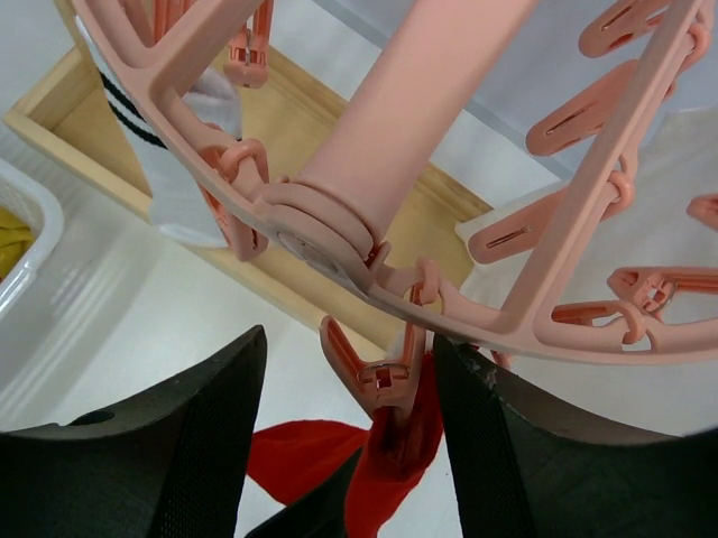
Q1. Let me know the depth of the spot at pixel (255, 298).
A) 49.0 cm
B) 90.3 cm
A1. A

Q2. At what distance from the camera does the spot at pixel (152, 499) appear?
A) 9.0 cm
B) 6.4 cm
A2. B

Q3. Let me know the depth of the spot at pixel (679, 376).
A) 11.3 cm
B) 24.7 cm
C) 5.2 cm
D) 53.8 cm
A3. B

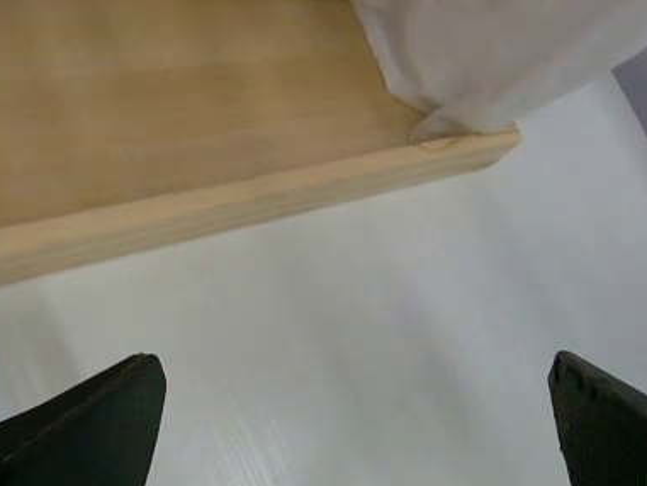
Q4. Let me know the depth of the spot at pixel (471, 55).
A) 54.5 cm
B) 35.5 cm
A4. A

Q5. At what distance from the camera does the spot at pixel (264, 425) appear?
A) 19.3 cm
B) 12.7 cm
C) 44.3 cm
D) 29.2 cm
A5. C

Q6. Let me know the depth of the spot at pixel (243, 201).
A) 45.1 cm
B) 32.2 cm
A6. A

